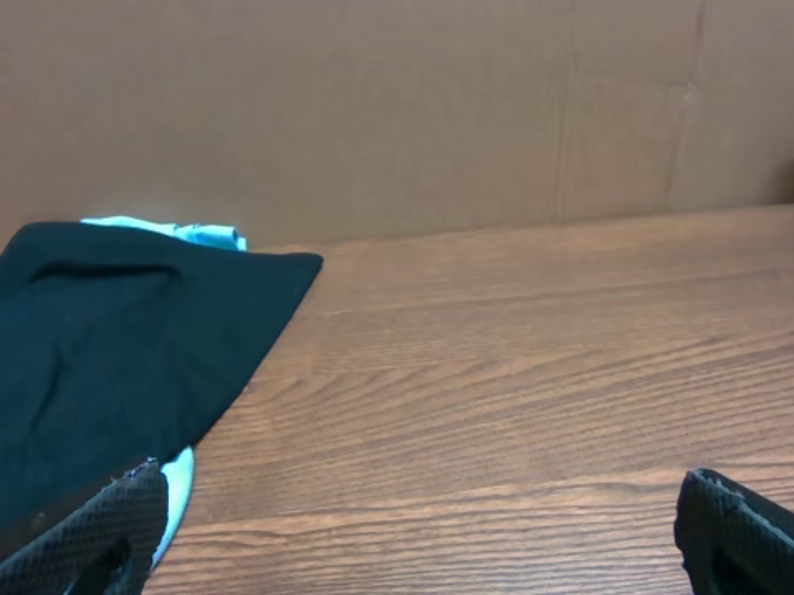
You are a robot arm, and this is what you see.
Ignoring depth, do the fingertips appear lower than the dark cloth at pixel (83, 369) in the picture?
Yes
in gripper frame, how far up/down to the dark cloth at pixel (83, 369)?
133 millimeters down
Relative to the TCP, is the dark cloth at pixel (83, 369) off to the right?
No
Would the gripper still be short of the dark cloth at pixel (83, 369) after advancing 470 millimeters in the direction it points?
No
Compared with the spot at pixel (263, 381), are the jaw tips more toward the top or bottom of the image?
Bottom
